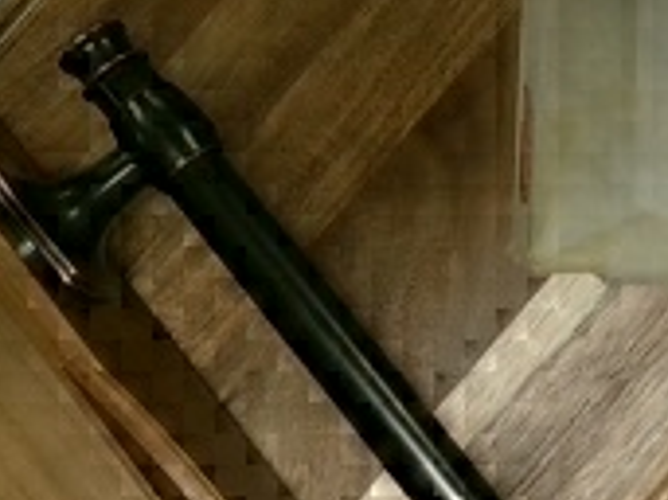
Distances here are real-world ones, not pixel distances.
Measured point to point, point (x=5, y=388) and point (x=138, y=474) are 0.11 m apart.
From the lens, point (x=29, y=208) is about 0.37 m away.
Of point (x=21, y=369) and point (x=138, y=474), the more remote from the camera is point (x=21, y=369).
Seen from the camera, point (x=501, y=244) lies at a depth of 0.44 m.
Point (x=5, y=388) is at a depth of 0.45 m.
The distance from point (x=95, y=9) to point (x=501, y=244) is 0.18 m.
Along the camera's viewing axis, point (x=416, y=220) is 0.44 m out.
The distance from the camera to point (x=95, y=9) is 0.46 m.
